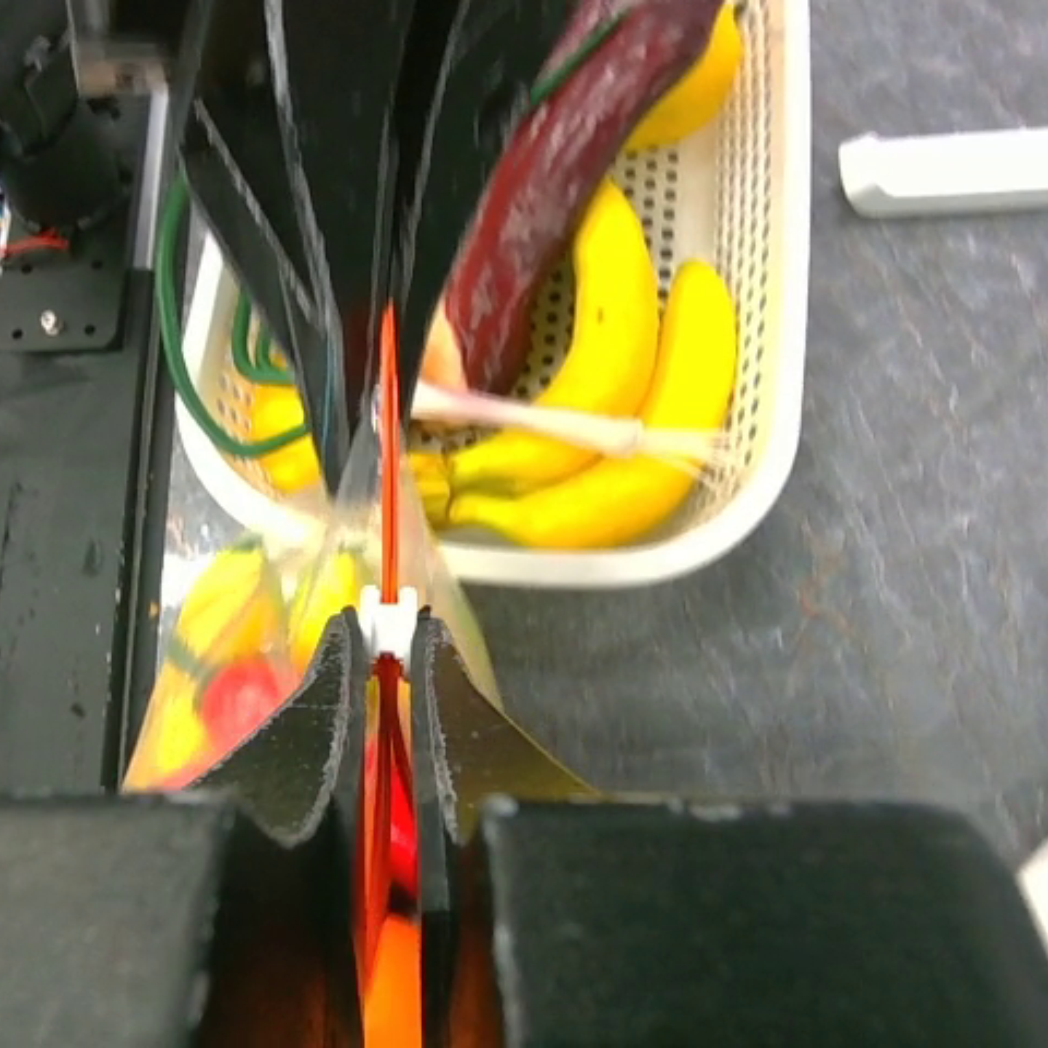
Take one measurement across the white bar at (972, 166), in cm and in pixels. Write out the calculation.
Physical span ~ 3.8 cm
Endpoints: (971, 133), (975, 214)
Span in the image = sqrt((975 - 971)**2 + (214 - 133)**2) = 81 px
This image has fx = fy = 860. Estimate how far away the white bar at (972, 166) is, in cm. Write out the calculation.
Depth = focal length * physical span / span in the image = 860 * 3.8 / 81 = 40.3 cm
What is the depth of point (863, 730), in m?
0.36
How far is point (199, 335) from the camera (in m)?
0.35
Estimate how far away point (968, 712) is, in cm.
35.7
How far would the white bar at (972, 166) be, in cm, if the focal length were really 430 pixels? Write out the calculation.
Depth = focal length * physical span / span in the image = 430 * 3.8 / 81 = 20.2 cm
